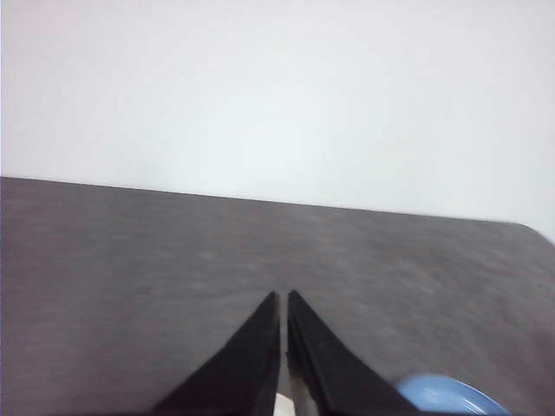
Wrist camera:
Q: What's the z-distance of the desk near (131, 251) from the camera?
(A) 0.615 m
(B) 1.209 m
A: (A)
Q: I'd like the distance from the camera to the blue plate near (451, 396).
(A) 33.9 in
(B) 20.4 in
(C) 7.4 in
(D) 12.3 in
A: (B)
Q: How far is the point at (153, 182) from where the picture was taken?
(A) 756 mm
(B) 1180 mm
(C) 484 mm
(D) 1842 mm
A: (A)
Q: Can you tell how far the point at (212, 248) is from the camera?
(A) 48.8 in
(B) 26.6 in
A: (B)
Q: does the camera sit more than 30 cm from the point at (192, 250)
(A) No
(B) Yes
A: (B)
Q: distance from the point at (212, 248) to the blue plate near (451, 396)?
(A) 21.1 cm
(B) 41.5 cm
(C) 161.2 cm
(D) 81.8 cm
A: (B)
